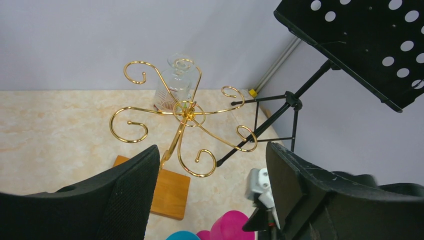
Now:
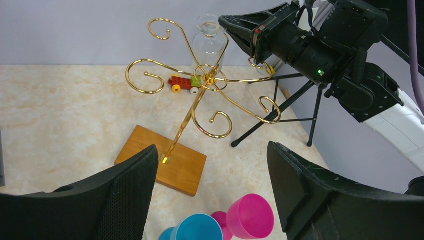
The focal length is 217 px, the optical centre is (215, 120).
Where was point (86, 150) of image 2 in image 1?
[72, 173]
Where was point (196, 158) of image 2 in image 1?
[180, 181]
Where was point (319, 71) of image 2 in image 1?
moved
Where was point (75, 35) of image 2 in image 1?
[65, 62]
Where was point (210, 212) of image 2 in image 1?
[194, 231]
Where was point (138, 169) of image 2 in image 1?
on the gripper
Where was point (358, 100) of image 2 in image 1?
moved
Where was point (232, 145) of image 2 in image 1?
[216, 164]
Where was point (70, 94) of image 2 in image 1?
[58, 118]
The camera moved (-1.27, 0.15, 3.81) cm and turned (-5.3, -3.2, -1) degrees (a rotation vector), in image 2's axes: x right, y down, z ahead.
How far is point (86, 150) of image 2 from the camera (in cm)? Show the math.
Match in image 1: (72, 173)
Lens distortion: small
Without the rotation = (72, 173) rotated by (5.3, 3.2, 1) degrees = (90, 148)
Disparity in x = 90 − 86 = 4 px, too small to triangulate
Depth ≈ 51.4 cm
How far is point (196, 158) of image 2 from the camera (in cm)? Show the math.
Match in image 1: (180, 181)
Lens distortion: small
Without the rotation = (180, 181) rotated by (5.3, 3.2, 1) degrees = (192, 159)
Disparity in x = 192 − 196 = -4 px, too small to triangulate
Depth ≈ 60.2 cm
